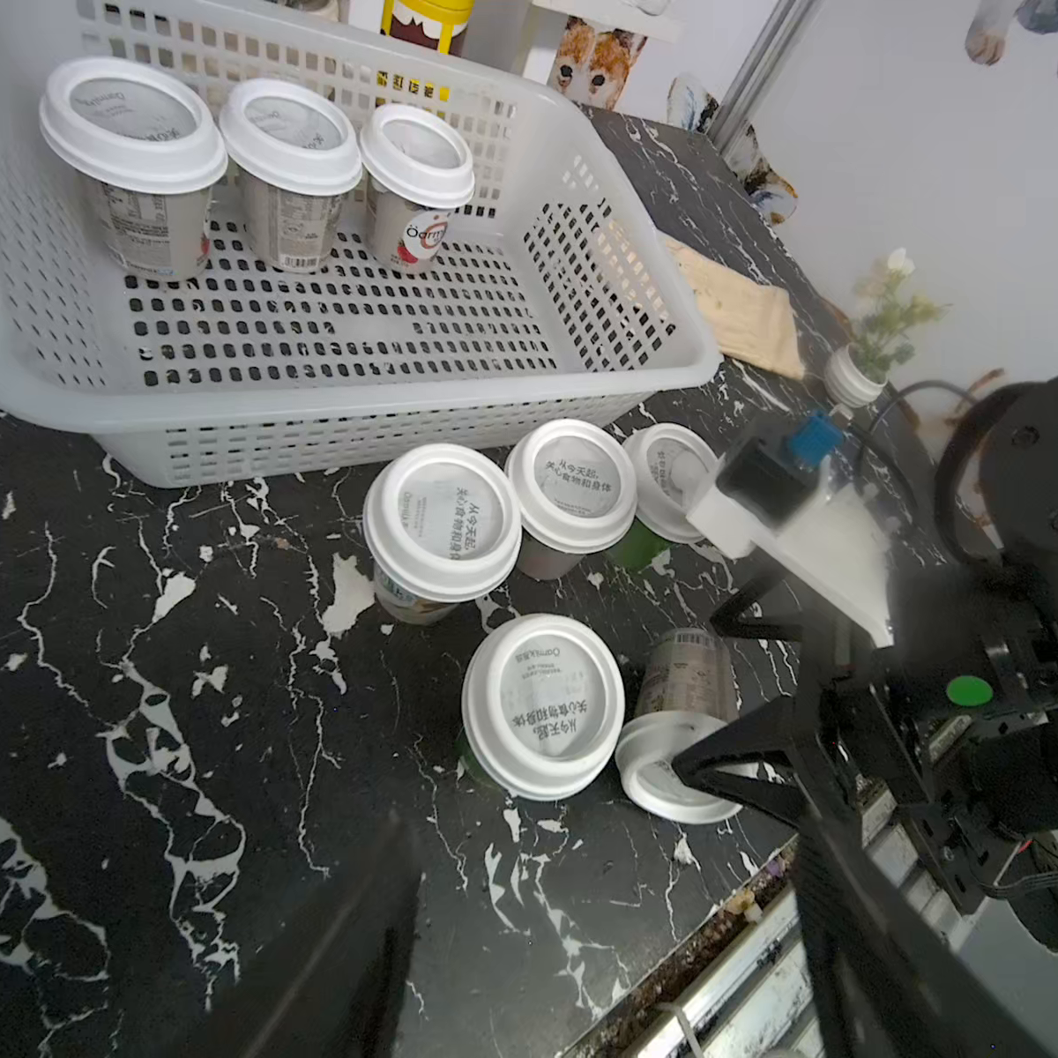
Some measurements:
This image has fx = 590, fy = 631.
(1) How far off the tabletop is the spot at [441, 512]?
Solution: 0.07 metres
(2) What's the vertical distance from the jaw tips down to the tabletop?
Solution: 0.21 metres
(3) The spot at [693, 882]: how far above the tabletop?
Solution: 0.00 metres
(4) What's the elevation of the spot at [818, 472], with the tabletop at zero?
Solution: 0.17 metres
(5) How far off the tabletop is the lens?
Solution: 0.31 metres
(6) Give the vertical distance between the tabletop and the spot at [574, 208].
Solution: 0.07 metres
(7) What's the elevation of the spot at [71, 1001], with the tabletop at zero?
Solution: 0.00 metres
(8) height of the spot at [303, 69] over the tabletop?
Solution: 0.09 metres
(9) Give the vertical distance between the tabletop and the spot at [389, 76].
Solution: 0.10 metres
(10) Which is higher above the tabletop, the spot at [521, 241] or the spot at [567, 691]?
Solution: the spot at [567, 691]
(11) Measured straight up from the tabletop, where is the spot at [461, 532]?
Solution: 0.07 metres
